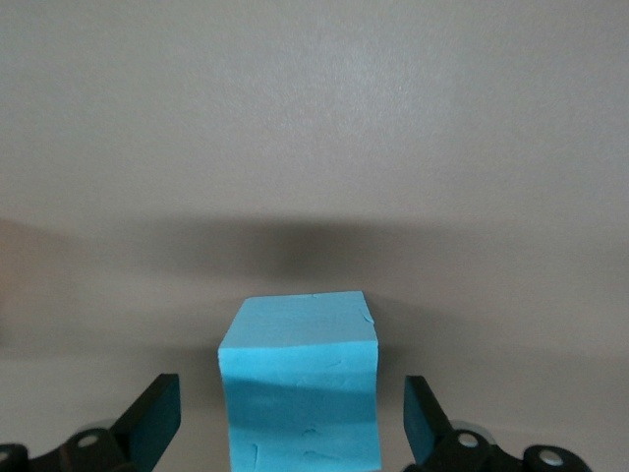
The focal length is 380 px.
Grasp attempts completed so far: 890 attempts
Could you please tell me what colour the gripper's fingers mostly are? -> Mostly black
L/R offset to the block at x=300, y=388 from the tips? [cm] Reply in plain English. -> Compared with the fingertips, the block at x=300, y=388 sits off to the side by 0.4 centimeters to the right.
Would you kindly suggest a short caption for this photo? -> Blue block between gripper fingers
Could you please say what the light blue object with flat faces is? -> A block
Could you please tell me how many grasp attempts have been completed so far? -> So far, 890 grasp attempts have been completed.
